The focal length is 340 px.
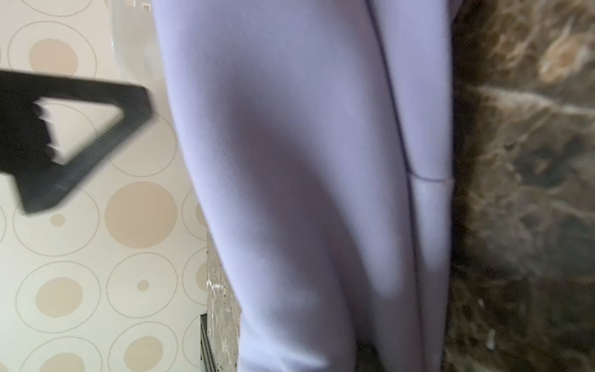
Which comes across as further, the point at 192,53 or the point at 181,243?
the point at 181,243

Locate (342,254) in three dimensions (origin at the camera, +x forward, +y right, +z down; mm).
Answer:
(78, 11, 14)

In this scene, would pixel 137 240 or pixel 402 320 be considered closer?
pixel 402 320

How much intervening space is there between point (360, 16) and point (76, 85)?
0.155m

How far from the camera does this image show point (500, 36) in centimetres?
6.8

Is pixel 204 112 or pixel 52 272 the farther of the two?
pixel 52 272

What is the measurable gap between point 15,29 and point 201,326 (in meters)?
0.501

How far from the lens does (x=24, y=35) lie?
1.733 ft

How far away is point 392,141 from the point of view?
73mm

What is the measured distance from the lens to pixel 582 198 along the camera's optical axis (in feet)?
0.178

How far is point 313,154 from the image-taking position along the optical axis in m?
0.073

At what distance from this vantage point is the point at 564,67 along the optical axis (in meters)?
0.056

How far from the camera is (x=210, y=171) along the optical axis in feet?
0.232

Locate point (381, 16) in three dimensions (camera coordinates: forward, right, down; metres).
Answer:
(0.072, 0.019, -0.035)

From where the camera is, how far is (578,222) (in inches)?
2.17

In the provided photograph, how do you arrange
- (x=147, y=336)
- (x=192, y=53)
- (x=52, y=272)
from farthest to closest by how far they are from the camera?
(x=147, y=336) > (x=52, y=272) > (x=192, y=53)

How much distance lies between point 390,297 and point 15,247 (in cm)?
64.1

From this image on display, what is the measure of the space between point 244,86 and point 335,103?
1.9cm

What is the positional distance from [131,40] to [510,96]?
0.383 metres

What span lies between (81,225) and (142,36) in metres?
0.339

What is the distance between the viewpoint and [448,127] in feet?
0.232

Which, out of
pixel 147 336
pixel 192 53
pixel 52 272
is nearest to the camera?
pixel 192 53

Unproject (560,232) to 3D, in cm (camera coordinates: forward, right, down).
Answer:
(5.8, 4.8, 0.8)
